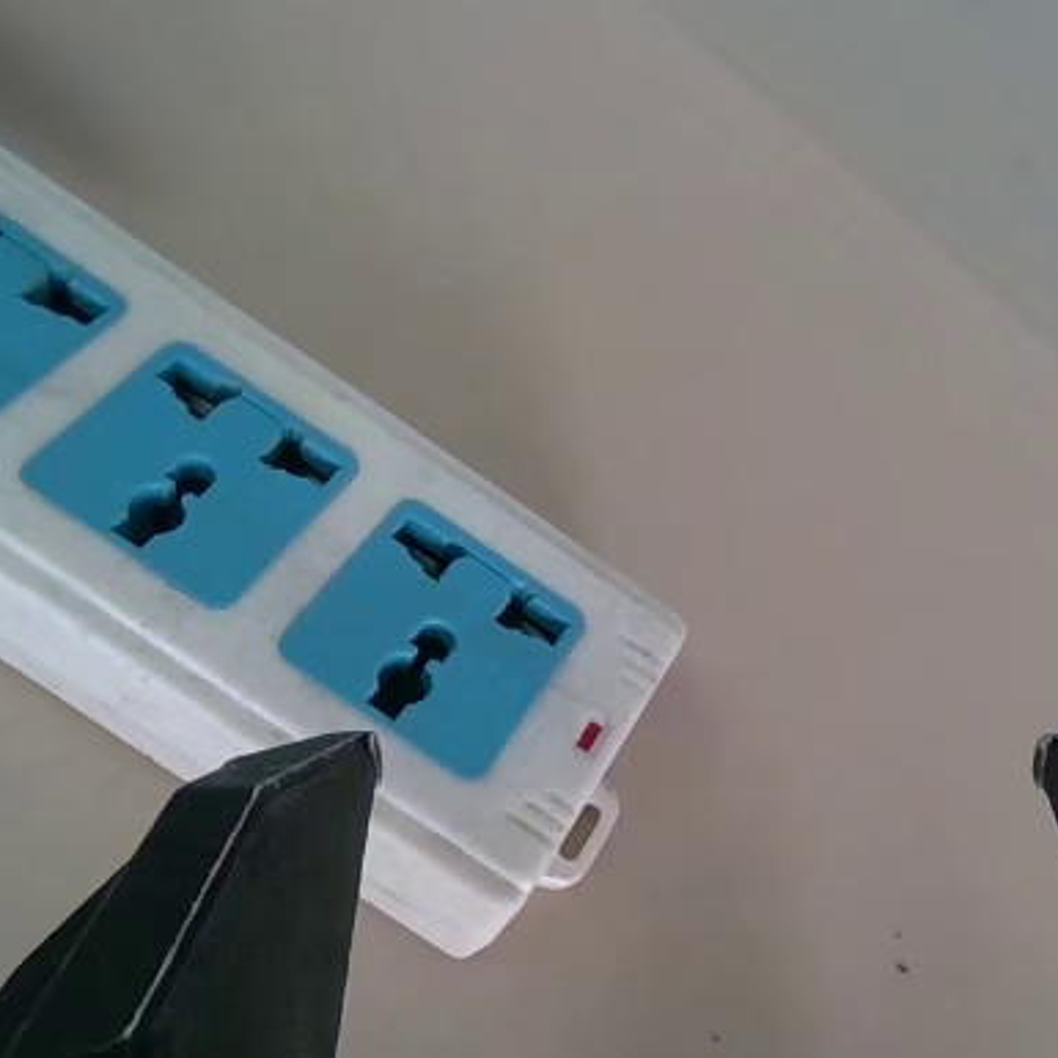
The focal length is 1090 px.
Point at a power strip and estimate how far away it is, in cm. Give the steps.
Location: (17, 416)
Opposite edges: (14, 666), (249, 321)
Apparent size = √((249 − 14)² + (666 − 321)²) = 417 px
Physical size ≈ 6.6 cm
Distance from the camera = focal length × physical size / apparent size = 1090 × 6.6 / 417 = 17.3 cm
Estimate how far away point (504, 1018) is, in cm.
17.8
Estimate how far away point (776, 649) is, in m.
0.239
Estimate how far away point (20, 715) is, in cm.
17.2
